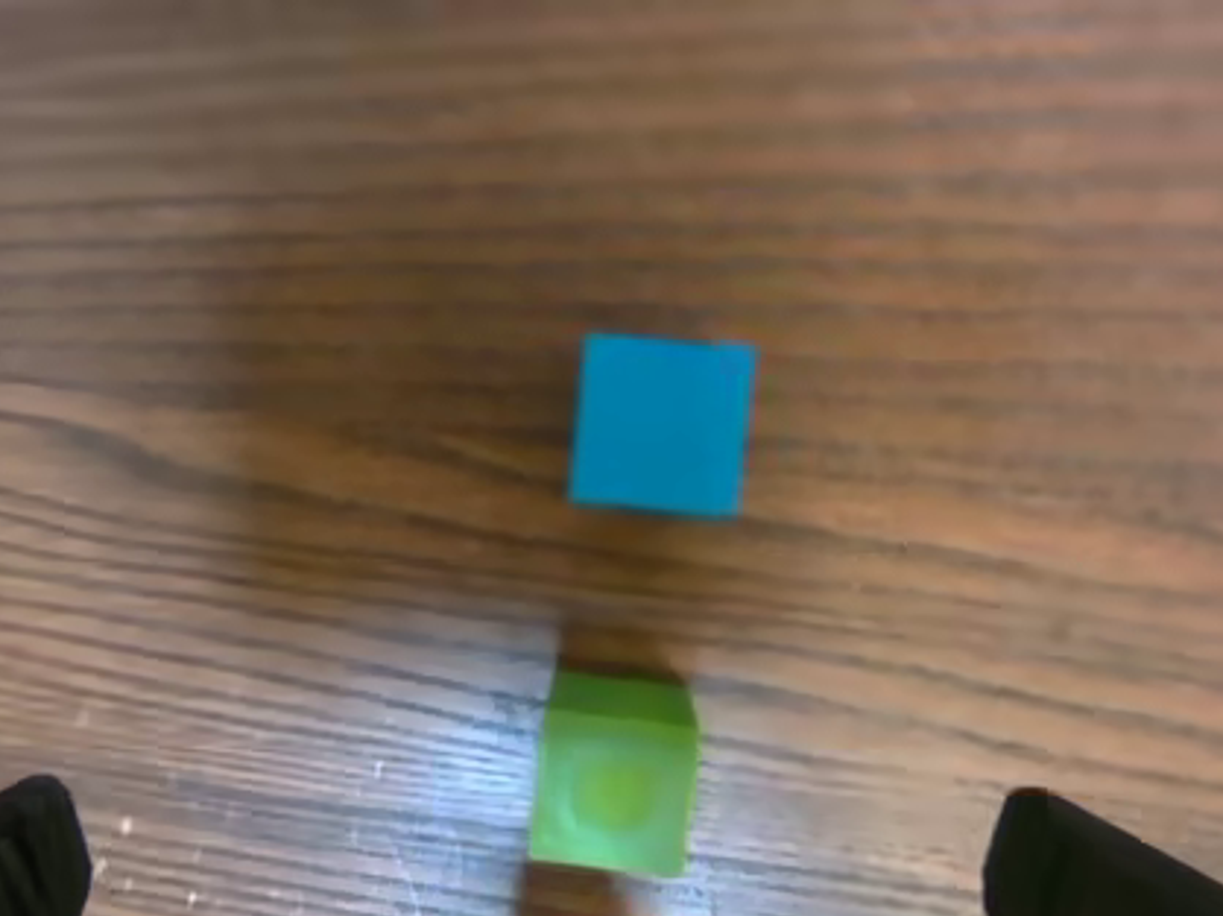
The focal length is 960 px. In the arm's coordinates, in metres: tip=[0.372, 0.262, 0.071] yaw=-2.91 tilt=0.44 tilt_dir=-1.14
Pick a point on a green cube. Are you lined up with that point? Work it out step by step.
Green cube: at (621, 744)
Spot straight below the gripper: (568, 695)
Error right in the image ≈ 0.010 m
Error up in the image ≈ -0.007 m
Image right, in the arm's axes = (cos(yaw), sin(yaw)) = (cos(-2.91), sin(-2.91)) = (-0.973, -0.230)
Image up, in the arm's axes = (-sin(yaw), cos(yaw)) = (0.230, -0.973)
Move = error right × image right + error up × image up = 0.010 × (-0.973, -0.230) + (-0.007) × (0.230, -0.973) = (-0.011, 0.005) m
Target = tip + move = (0.372, 0.262) + (-0.011, 0.005) = (0.361, 0.267) m
Distance to move = √((-0.011)² + 0.005²) = 0.012 m
Lined up (within 0.02 m)? 0.012 < 0.02, so yes
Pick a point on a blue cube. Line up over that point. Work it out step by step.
Blue cube: at (665, 390)
Spot straight below the gripper: (568, 695)
Error right in the image ≈ 0.015 m
Error up in the image ≈ 0.051 m
Image right, in the arm's axes = (cos(yaw), sin(yaw)) = (cos(-2.91), sin(-2.91)) = (-0.973, -0.230)
Image up, in the arm's axes = (-sin(yaw), cos(yaw)) = (0.230, -0.973)
Move = error right × image right + error up × image up = 0.015 × (-0.973, -0.230) + 0.051 × (0.230, -0.973) = (-0.003, -0.053) m
Target = tip + move = (0.372, 0.262) + (-0.003, -0.053) = (0.369, 0.209) m
Distance to move = √((-0.003)² + (-0.053)²) = 0.053 m
Already lined up (within 0.02 m)? 0.053 ≥ 0.02, so no
